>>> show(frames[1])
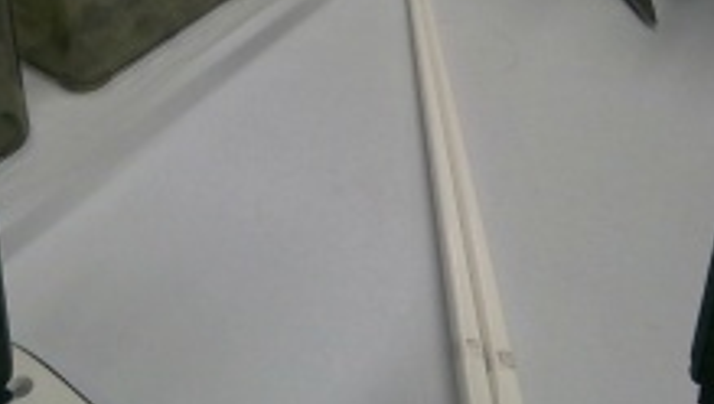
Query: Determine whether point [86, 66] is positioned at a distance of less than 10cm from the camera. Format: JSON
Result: {"result": false}
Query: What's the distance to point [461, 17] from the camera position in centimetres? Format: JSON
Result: {"result_cm": 31.5}
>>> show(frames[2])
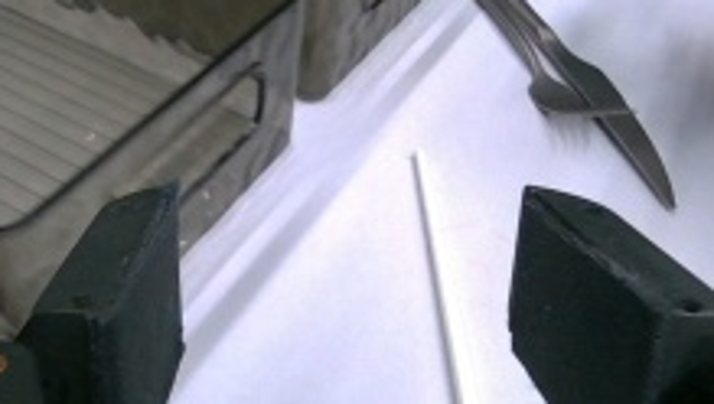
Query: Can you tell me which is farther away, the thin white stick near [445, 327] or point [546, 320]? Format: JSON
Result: {"result": "thin white stick near [445, 327]"}
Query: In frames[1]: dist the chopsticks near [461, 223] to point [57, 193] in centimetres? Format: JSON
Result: {"result_cm": 12.7}
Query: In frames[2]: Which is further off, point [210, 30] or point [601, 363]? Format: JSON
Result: {"result": "point [210, 30]"}
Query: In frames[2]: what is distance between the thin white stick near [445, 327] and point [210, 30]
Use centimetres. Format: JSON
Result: {"result_cm": 15.3}
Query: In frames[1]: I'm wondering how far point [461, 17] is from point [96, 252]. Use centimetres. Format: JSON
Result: {"result_cm": 19.4}
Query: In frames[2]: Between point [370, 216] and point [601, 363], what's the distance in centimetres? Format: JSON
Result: {"result_cm": 20.3}
